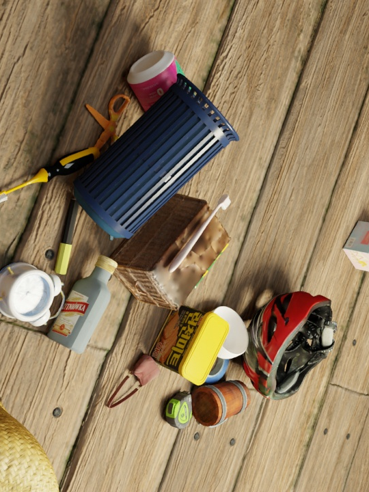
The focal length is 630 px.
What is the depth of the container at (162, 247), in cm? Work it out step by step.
Edges: (129, 291), (216, 210)
True span parallel to the image plane ≈ 21.3 cm
Span in the image = √((216 − 129)² + (291 − 210)²) = 119 px
Depth = focal length × true span / span in the image = 630 × 21.3 / 119 = 112.8 cm
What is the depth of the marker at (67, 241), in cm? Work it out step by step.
Edges: (75, 200), (58, 274)
True span parallel to the image plane ≈ 12.5 cm
Span in the image = √((75 − 58)² + (274 − 200)²) = 76 px
Depth = focal length × true span / span in the image = 630 × 12.5 / 76 = 103.6 cm
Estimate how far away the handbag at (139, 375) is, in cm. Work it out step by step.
Edges: (151, 357), (110, 408)
True span parallel to the image plane ≈ 12.3 cm
Span in the image = √((151 − 110)² + (408 − 357)²) = 65 px
Depth = focal length × true span / span in the image = 630 × 12.3 / 65 = 119.2 cm
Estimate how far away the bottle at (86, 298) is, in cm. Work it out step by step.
Edges: (110, 258), (63, 346)
True span parallel to the image plane ≈ 16.5 cm
Span in the image = √((110 − 63)² + (346 − 258)²) = 100 px
Depth = focal length × true span / span in the image = 630 × 16.5 / 100 = 104.0 cm
